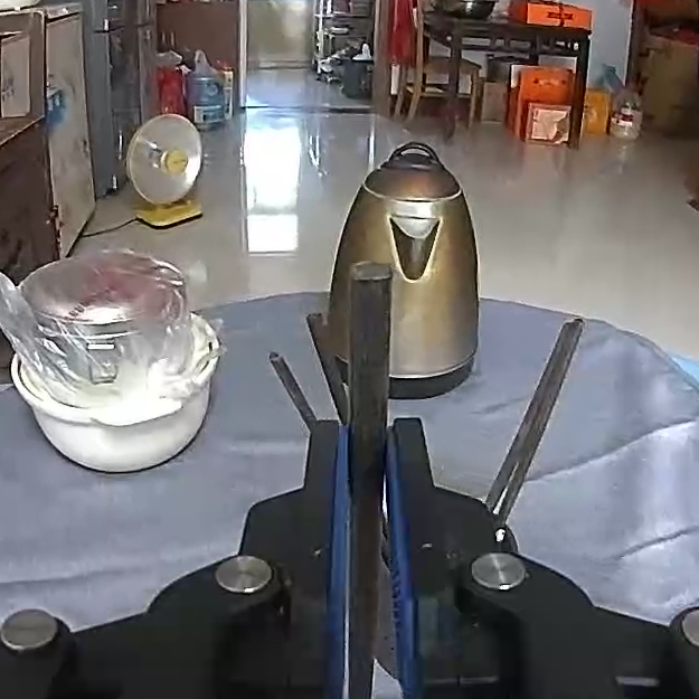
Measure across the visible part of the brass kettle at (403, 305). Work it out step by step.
Actual size ≈ 26.5 cm
Edges: (401, 396), (408, 143)
Size in pixels = √((408 − 401)² + (396 − 143)²) = 253 px
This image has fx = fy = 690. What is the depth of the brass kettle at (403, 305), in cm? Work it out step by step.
Depth = focal length × actual size / size in pixels = 690 × 26.5 / 253 = 72.3 cm
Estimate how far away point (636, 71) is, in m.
4.691
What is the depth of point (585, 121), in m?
4.387
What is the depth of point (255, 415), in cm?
66.6
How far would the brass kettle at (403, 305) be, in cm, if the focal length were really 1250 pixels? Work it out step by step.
Depth = focal length × actual size / size in pixels = 1250 × 26.5 / 253 = 130.9 cm
